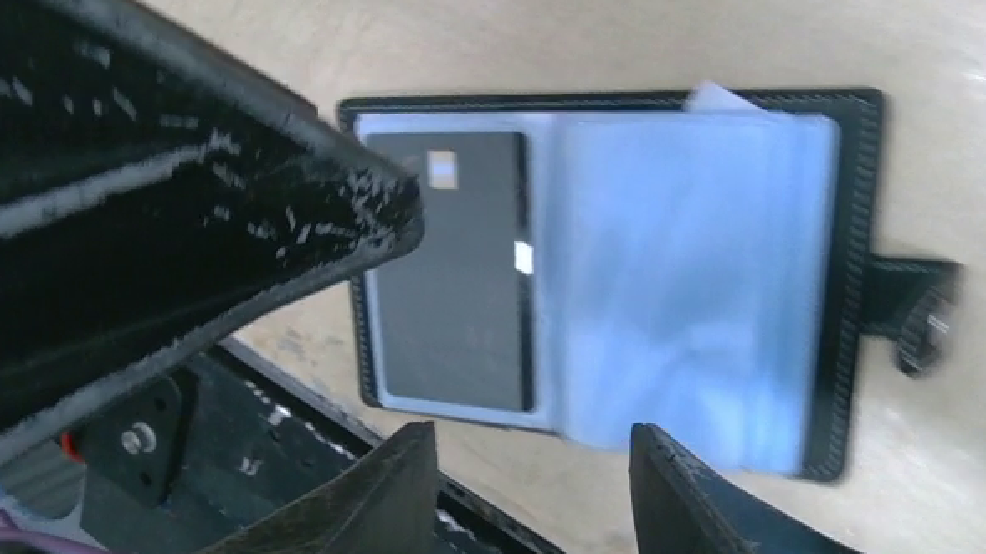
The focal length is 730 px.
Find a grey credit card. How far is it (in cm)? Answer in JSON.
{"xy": [451, 315], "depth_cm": 22.8}
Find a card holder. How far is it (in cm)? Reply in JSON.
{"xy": [889, 295], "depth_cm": 18.0}
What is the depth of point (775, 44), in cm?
17.8
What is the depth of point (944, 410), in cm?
18.5
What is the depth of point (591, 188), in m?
0.199
